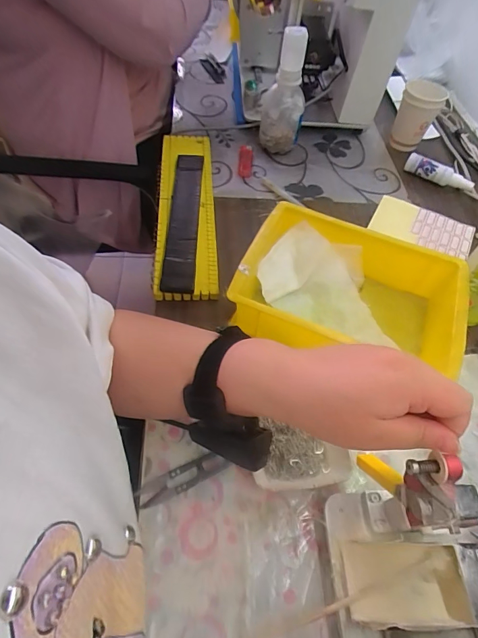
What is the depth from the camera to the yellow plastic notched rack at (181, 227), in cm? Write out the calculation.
Edge pixels: (185, 135), (185, 300)
True size across the line of sight ~ 24.4 cm
Size in pixels = 300 - 135 = 165 px
Focal length ~ 380 px
Distance = focal length * true size / size in pixels = 380 * 24.4 / 165 = 56.2 cm
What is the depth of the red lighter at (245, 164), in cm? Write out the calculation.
Edge pixels: (246, 145), (244, 179)
True size across the line of sight ~ 5.8 cm
Size in pixels = sqrt((246 - 244)**2 + (179 - 145)**2) = 34 px
Distance = focal length * true size / size in pixels = 380 * 5.8 / 34 = 64.8 cm
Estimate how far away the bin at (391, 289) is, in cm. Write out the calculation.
Edge pixels: (229, 283), (466, 340)
True size across the line of sight ~ 29.2 cm
Size in pixels = sqrt((466 - 229)**2 + (340 - 283)**2) = 244 px
Distance = focal length * true size / size in pixels = 380 * 29.2 / 244 = 45.5 cm
